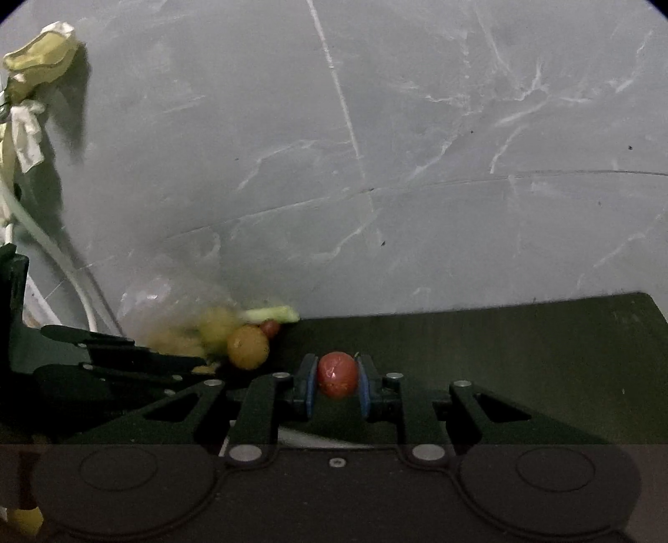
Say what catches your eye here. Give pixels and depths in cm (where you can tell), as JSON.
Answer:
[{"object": "bag", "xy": [167, 310], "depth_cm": 35.5}, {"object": "yellow cloth", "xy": [38, 58]}, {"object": "dark countertop", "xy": [522, 355], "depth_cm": 25.0}, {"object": "small red tomato-like fruit", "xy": [337, 373], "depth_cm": 13.0}]

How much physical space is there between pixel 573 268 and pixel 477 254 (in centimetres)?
11.4

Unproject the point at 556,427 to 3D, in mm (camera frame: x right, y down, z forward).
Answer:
(53, 33, 58)

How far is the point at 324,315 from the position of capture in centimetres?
37.5

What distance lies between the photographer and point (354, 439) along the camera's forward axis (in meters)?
0.238

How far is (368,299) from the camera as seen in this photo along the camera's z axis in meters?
0.347

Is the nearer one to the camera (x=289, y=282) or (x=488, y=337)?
(x=488, y=337)

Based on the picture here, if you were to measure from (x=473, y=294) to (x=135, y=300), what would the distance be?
463mm

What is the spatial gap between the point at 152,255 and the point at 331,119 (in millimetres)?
312

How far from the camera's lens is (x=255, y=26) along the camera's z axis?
0.190 m

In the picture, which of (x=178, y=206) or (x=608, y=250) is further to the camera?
(x=178, y=206)

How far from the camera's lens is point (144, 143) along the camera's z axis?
0.279 metres

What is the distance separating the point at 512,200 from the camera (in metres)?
0.243

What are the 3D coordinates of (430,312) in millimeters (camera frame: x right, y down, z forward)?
(98, 23, 331)

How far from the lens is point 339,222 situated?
29.8 cm

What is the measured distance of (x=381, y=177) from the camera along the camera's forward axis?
26.2 cm

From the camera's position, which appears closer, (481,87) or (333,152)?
(481,87)

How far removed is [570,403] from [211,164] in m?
0.402
